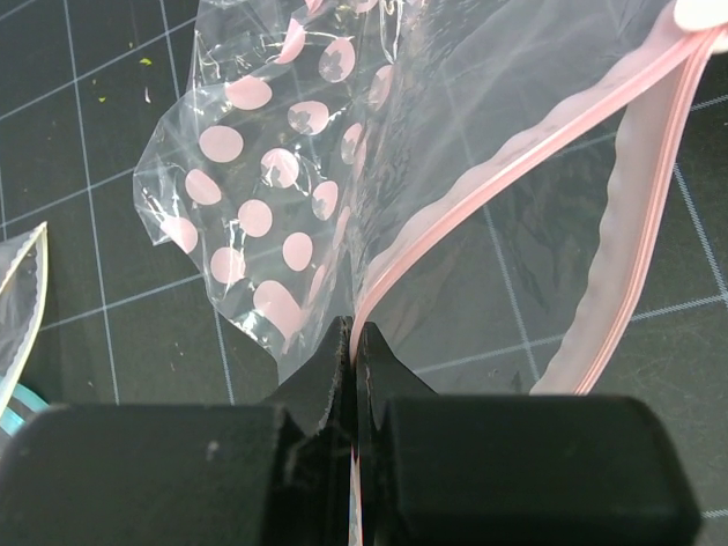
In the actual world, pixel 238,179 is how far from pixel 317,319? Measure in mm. about 130 millimeters
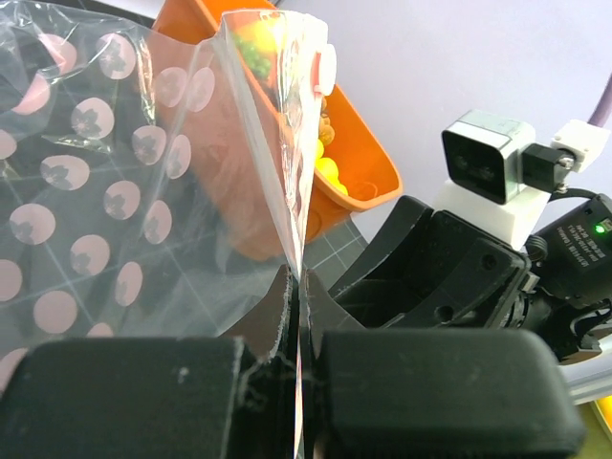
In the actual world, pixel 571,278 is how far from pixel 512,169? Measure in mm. about 98 millimeters
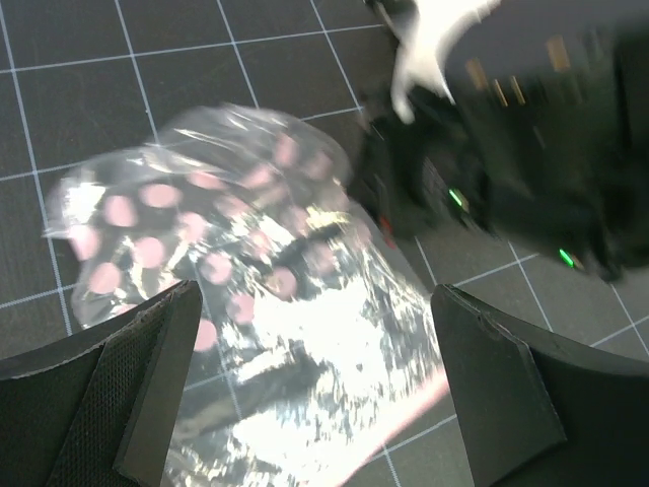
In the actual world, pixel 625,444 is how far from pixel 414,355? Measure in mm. about 316 millimeters
